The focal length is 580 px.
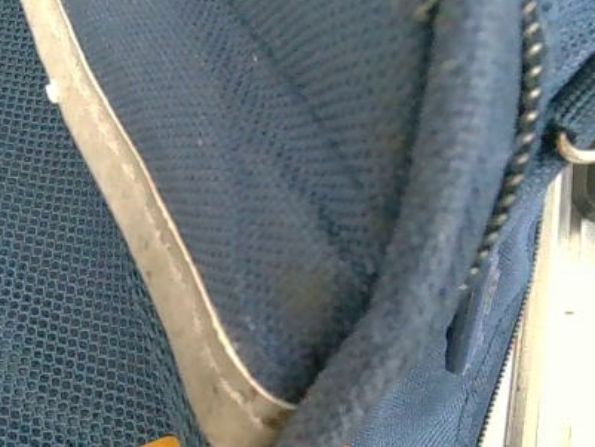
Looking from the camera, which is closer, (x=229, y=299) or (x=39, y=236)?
(x=229, y=299)

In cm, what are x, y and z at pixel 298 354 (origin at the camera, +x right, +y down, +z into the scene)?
(0.0, 1.4, 6.3)

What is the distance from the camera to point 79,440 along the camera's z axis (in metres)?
0.13

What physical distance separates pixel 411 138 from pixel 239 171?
2.3cm

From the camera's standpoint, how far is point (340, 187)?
0.208 feet

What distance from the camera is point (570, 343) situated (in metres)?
0.31

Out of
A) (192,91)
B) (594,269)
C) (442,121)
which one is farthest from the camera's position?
(594,269)

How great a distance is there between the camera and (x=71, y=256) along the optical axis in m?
0.14

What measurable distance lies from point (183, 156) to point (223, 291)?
21mm

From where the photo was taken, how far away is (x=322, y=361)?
0.205 ft

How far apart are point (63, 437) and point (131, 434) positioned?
1.7cm

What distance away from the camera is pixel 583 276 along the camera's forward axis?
0.33 meters

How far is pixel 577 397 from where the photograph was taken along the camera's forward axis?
0.29 meters

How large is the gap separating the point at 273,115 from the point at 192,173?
14mm

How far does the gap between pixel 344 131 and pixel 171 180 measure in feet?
0.09

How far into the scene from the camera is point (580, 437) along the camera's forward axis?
280 millimetres

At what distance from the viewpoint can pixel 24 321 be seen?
0.14 m

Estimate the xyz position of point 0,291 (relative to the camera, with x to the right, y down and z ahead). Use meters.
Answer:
(-0.077, 0.018, 0.141)

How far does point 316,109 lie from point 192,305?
0.091 ft

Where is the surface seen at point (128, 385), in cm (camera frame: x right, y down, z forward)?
(-4.2, 4.0, 13.8)

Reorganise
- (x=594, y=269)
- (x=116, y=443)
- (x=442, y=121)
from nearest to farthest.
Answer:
1. (x=442, y=121)
2. (x=116, y=443)
3. (x=594, y=269)

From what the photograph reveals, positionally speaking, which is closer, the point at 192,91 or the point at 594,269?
the point at 192,91

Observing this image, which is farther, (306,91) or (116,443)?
(116,443)
